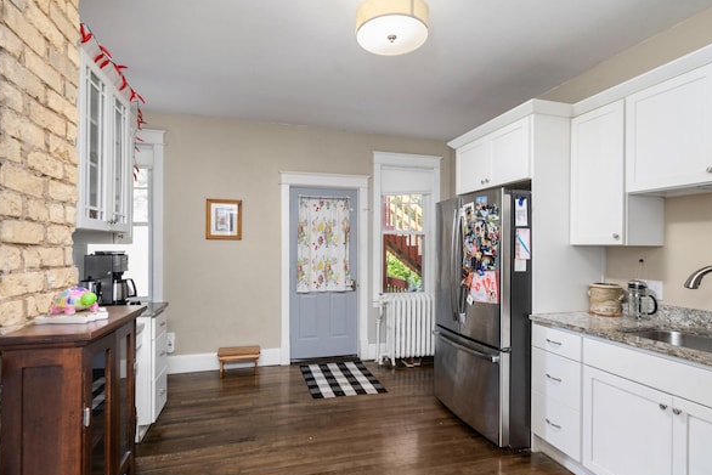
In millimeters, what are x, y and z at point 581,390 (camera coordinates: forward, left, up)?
(2186, -1299, -883)

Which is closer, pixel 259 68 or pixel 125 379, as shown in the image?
pixel 125 379

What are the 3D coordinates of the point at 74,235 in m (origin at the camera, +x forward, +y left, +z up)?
(2.33, 1.73, 0.02)

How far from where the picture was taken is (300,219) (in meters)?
4.38

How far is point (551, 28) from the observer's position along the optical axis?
233 cm

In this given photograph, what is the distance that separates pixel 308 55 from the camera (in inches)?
106

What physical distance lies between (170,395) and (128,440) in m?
1.77

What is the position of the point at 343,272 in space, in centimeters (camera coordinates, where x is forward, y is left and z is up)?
(449, 15, -42)

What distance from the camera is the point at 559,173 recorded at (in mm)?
2608

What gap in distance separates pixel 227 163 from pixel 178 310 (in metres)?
1.63

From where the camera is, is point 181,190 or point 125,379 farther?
point 181,190

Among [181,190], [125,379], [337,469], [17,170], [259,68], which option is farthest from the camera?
[181,190]

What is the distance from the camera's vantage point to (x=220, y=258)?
4058mm

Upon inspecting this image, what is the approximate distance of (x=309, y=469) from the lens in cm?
229

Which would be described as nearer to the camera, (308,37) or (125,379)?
(125,379)

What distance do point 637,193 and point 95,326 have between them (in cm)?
281

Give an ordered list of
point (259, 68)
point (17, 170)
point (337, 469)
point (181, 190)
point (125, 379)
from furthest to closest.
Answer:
1. point (181, 190)
2. point (259, 68)
3. point (337, 469)
4. point (125, 379)
5. point (17, 170)

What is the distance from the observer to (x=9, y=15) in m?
1.23

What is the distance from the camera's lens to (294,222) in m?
4.34

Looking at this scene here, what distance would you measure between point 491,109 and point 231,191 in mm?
2810

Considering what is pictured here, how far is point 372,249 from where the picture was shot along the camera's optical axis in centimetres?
452

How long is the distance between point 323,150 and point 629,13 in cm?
295

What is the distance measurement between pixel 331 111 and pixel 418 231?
1.83 m
